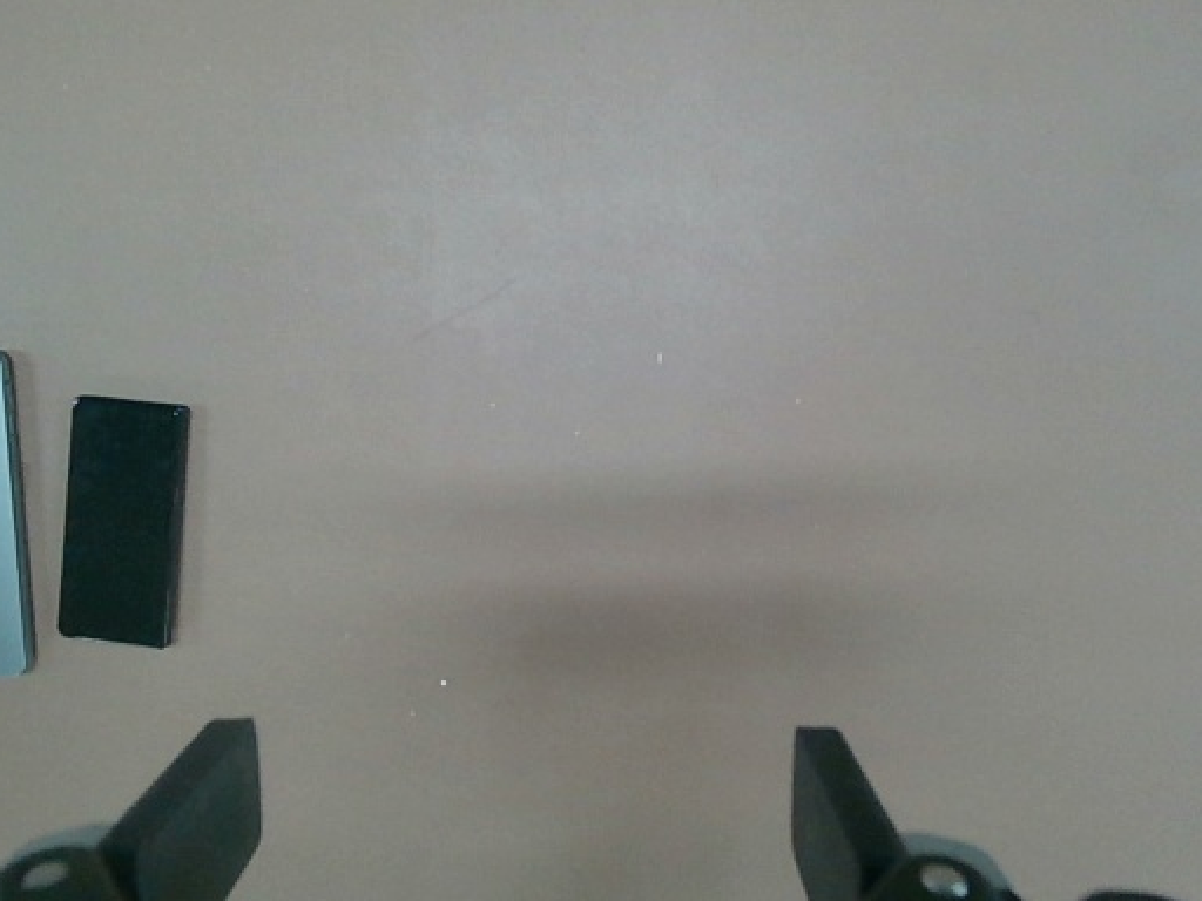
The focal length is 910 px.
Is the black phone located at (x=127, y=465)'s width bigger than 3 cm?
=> yes
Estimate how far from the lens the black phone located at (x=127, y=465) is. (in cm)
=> 56.7
